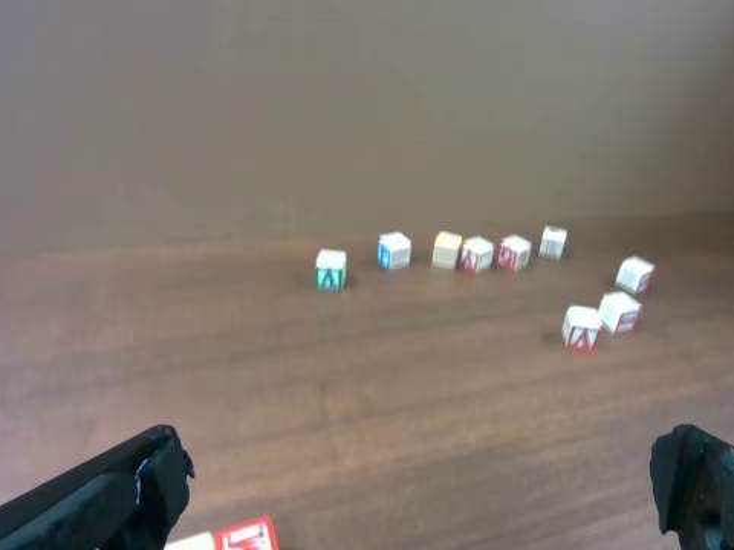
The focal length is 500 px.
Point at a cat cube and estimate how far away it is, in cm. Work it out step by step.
Position in the image: (581, 323)
Opposite edges: (577, 351), (584, 307)
Size in pixels = sqrt((584 - 577)**2 + (351 - 307)**2) = 45 px
Real size ~ 4.4 cm
Distance from the camera = focal length * real size / size in pixels = 500 * 4.4 / 45 = 48.9 cm
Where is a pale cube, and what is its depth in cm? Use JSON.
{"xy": [635, 272], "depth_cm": 60.4}
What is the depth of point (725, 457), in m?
0.08
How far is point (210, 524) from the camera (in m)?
0.29
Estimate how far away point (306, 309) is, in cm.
49.7
